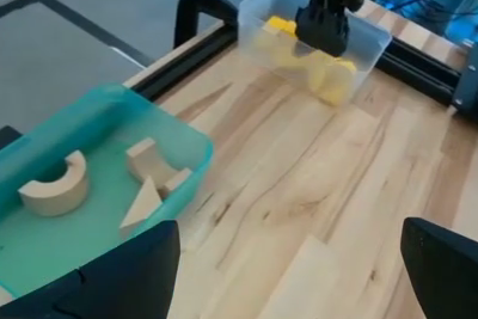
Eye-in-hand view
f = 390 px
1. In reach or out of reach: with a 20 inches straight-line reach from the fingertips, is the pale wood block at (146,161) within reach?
yes
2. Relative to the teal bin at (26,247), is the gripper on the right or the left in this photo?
right
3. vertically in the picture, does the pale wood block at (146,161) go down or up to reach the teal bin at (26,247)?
down
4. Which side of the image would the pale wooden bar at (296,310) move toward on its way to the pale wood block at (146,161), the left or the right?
left
